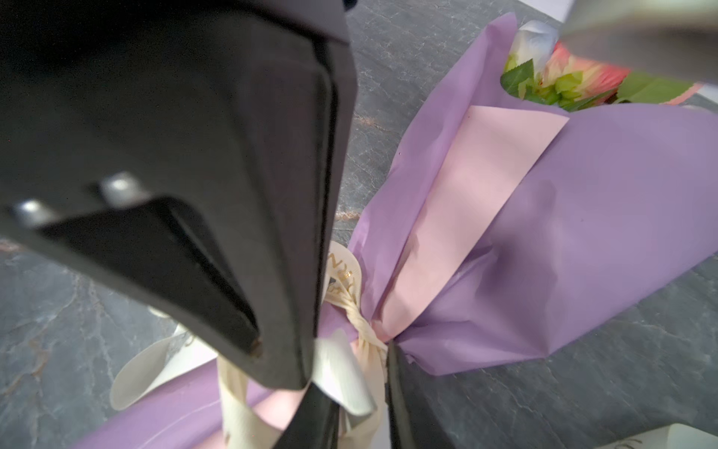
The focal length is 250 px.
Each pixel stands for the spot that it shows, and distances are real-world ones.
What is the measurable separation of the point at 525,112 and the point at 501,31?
10.4 centimetres

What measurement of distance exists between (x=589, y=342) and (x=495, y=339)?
104 millimetres

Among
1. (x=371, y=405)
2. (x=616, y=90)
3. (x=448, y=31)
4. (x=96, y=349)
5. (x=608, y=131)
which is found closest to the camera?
(x=371, y=405)

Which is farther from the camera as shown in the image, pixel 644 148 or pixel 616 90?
pixel 616 90

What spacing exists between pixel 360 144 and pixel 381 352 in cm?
19.0

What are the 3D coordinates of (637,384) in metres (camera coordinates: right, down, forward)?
(0.173, 0.099, 0.158)

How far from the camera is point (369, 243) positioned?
0.155m

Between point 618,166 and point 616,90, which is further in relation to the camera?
point 616,90

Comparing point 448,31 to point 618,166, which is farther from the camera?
point 448,31

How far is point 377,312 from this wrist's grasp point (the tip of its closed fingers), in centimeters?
4.0

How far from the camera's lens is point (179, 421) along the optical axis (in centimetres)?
9.4

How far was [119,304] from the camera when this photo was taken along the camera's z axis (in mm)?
183

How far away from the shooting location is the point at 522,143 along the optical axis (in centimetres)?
15.4

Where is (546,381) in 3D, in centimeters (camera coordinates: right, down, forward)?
(11.6, 9.8, 15.9)

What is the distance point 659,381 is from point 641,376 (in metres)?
0.010

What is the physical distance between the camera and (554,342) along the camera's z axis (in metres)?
0.114

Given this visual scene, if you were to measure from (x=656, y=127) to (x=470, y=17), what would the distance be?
350 mm

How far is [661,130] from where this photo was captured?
135 millimetres

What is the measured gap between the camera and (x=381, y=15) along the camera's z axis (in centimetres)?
39.4

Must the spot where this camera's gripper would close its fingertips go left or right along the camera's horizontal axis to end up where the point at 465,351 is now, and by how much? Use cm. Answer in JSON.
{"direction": "right", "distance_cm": 4.9}

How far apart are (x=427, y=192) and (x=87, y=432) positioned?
0.242 metres

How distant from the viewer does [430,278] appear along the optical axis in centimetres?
13.1

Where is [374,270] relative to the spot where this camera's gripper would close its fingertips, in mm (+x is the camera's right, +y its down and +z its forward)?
(8, -23, 44)

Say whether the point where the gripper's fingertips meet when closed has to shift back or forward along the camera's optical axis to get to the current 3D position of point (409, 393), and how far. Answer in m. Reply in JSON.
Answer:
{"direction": "back", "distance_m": 0.025}

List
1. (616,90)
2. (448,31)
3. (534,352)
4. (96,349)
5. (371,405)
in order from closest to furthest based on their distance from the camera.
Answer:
(371,405), (534,352), (96,349), (616,90), (448,31)

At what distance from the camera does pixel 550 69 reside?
0.220 m

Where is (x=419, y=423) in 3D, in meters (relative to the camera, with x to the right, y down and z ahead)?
(0.013, 0.046, 0.060)
